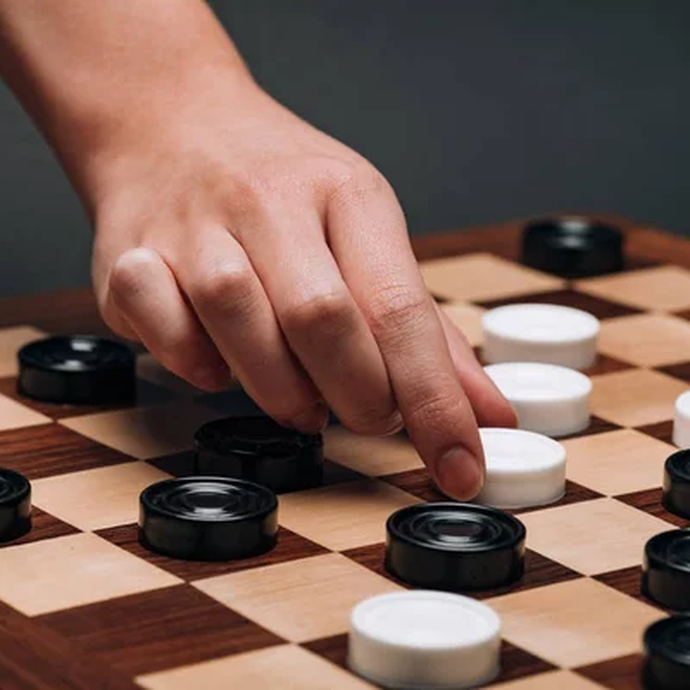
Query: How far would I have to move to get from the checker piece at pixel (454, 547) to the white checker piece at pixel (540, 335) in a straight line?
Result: About 18.6 cm.
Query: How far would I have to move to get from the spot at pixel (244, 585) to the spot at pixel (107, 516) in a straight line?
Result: About 5.5 cm.
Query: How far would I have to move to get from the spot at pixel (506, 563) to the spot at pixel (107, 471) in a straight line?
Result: About 12.2 cm.
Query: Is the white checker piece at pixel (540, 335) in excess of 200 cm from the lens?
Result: No.
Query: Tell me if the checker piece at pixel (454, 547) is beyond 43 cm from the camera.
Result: Yes.
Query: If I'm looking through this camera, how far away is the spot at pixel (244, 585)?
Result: About 64.3 cm.
